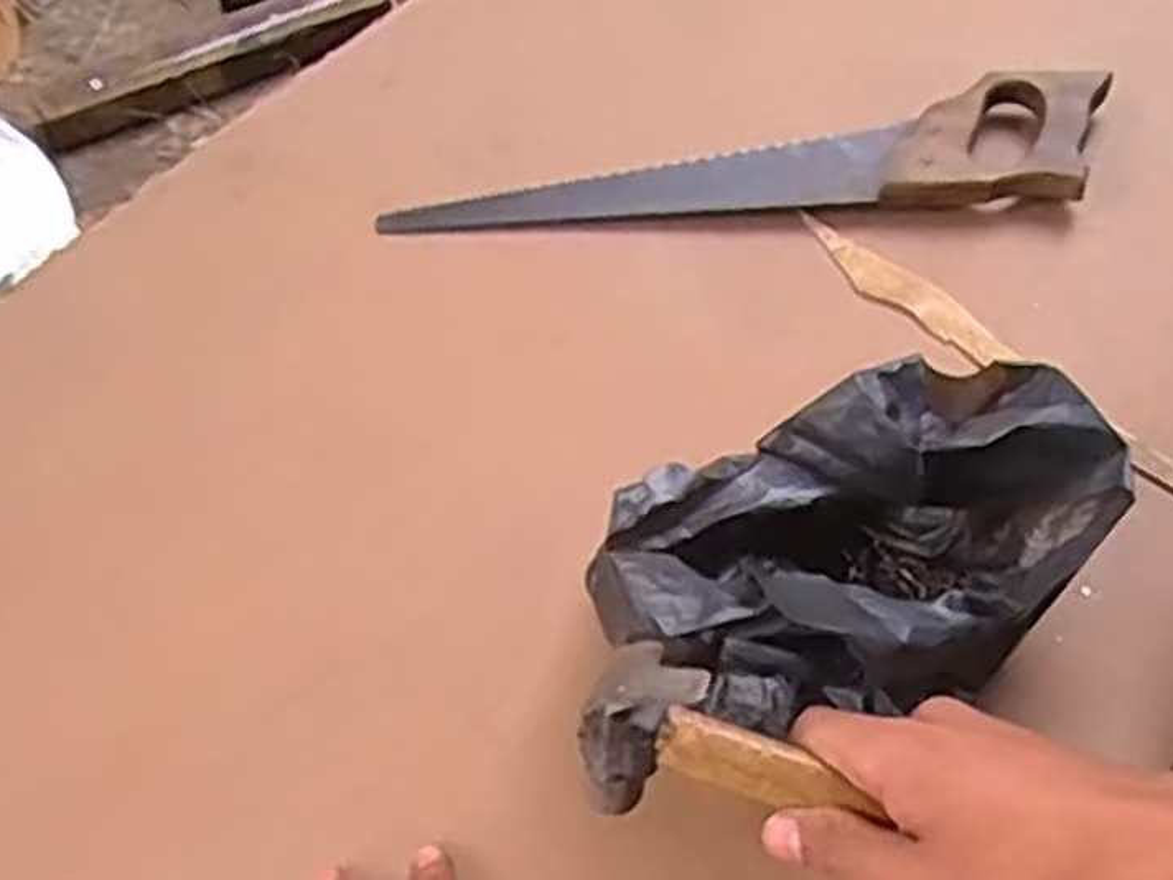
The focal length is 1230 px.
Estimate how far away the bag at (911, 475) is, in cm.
52.0
